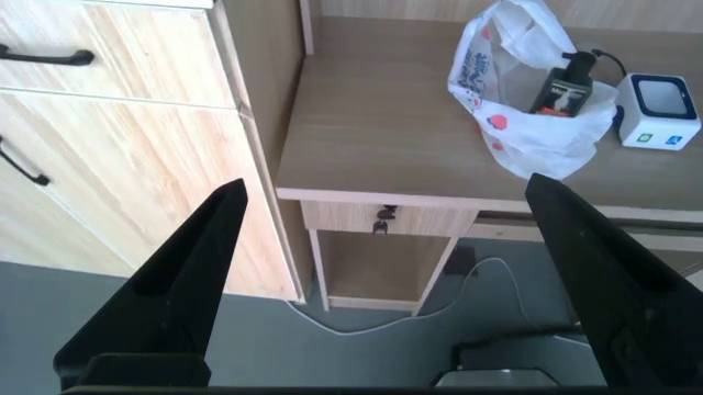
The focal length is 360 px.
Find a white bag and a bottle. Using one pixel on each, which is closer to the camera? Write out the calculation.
White bag: pixel (513, 43), depth ≈ 64.6 cm
Bottle: pixel (567, 88), depth ≈ 53.7 cm
Depths: 53.7 < 64.6
Closer: bottle
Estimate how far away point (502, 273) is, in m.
1.230
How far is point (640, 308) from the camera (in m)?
0.077
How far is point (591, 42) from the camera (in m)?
0.760
